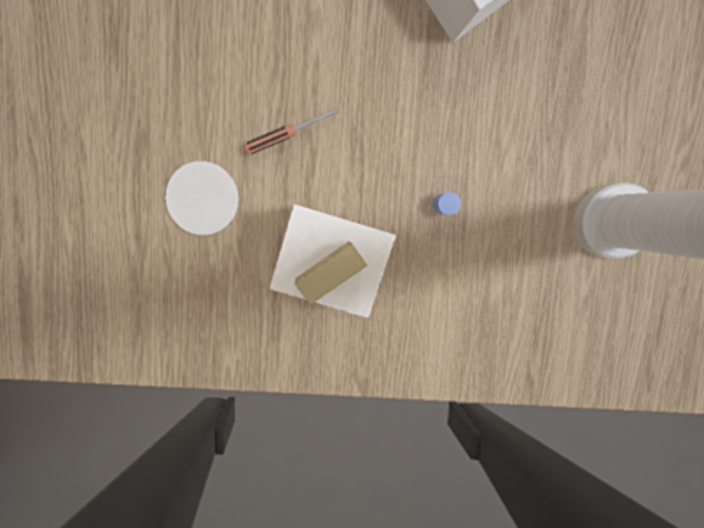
1. Give the straight-line distance between the coaster at (201, 197) and the tool tip. A rough figure will do.
approx. 17 inches
2. Determine the axial distance between the fingertips and the point at (215, 253). A rough figure will do.
approx. 16 inches
3. gap between jaw tips and the box at (320, 243)? A rough figure will do.
approx. 12 inches
4. lateral offset of the point at (417, 310) from the gripper fingers? A rough figure will do.
5 inches right
5. The cap at (446, 204) sideways from the fingers: how far? A rough figure will do.
6 inches right
6. How far does the hand need to go straight ahead to be even with the block at (330, 273)? A rough figure will do.
approx. 11 inches
7. How far from the tips of my gripper is the screwdriver? A rough figure will do.
approx. 16 inches
